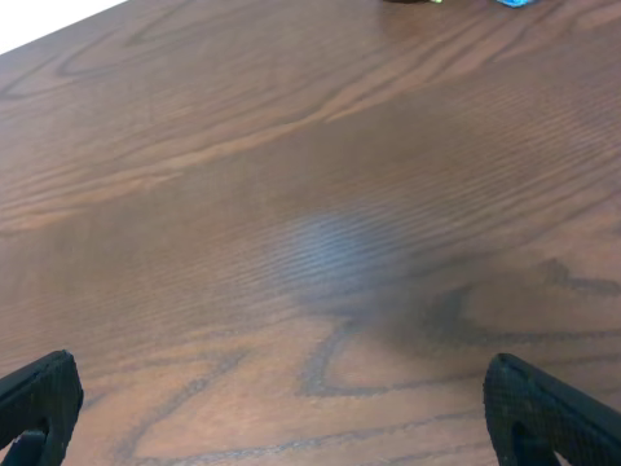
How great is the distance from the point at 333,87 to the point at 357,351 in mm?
247

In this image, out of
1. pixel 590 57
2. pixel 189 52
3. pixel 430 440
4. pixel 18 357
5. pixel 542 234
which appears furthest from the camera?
pixel 189 52

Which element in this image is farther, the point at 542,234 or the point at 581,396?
the point at 542,234

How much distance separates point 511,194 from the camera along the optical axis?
31.3cm

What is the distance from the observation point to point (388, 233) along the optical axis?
31.7cm

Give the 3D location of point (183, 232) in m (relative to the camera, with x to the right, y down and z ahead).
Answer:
(-0.110, -0.001, 0.354)

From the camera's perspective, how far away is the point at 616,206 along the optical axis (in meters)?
0.294

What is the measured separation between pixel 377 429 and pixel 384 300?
3.19 inches

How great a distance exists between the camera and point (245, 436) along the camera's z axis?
267 millimetres

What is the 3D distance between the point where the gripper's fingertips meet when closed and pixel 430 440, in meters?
0.192

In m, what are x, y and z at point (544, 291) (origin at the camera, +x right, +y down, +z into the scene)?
(0.147, 0.037, 0.277)

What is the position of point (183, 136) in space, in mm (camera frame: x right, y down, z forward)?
(-128, -96, 410)

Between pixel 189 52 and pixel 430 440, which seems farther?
pixel 189 52

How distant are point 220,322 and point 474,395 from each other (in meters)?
0.174

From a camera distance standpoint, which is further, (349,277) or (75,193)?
(75,193)

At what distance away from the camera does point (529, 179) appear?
0.316 metres

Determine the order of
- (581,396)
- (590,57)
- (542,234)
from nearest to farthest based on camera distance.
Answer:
(581,396), (542,234), (590,57)

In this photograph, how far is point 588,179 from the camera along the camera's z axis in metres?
0.307

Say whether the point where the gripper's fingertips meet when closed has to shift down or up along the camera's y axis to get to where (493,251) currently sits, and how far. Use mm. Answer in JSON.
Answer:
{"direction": "up", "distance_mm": 22}

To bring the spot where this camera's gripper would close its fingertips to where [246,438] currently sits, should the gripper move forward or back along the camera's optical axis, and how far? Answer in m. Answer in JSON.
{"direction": "forward", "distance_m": 0.172}

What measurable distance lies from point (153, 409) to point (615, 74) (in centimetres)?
43.0

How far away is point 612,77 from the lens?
344mm

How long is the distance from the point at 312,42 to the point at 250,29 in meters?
0.085

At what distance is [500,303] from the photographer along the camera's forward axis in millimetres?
278

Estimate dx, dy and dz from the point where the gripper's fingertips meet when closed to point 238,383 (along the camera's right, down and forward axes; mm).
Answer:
(-41, 69, 190)

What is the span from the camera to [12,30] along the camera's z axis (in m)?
0.557

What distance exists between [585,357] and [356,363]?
13.1cm
